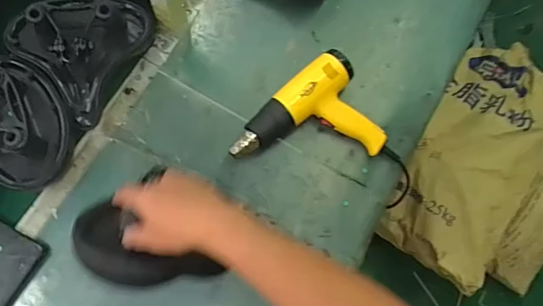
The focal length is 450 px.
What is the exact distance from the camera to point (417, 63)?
0.879 meters

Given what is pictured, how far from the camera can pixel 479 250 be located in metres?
1.210

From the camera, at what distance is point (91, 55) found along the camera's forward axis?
796 millimetres

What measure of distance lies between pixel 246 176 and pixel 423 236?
646 mm

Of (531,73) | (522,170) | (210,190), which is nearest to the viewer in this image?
(210,190)

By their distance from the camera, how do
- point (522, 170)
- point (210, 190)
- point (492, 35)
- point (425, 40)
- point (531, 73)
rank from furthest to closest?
point (492, 35)
point (531, 73)
point (522, 170)
point (425, 40)
point (210, 190)

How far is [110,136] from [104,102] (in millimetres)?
66

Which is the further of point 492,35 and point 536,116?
point 492,35

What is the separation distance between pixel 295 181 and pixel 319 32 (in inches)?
12.20

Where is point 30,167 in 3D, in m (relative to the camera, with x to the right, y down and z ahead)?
(-0.402, 0.025, 0.752)

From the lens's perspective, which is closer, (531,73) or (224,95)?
(224,95)

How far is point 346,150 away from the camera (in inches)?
32.81

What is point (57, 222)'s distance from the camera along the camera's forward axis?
775mm

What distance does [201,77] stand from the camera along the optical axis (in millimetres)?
871

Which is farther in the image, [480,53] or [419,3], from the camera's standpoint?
[480,53]

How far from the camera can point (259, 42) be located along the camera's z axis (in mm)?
894

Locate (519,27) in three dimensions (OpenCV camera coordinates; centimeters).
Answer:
(91.6, -46.4, 166.5)

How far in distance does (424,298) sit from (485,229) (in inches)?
15.82

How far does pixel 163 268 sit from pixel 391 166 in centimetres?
44.6

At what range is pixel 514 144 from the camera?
1.190 metres

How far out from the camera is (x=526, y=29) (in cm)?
163.3

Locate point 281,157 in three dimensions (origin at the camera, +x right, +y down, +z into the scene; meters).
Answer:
(0.019, 0.009, 0.828)

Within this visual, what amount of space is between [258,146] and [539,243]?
3.275 ft
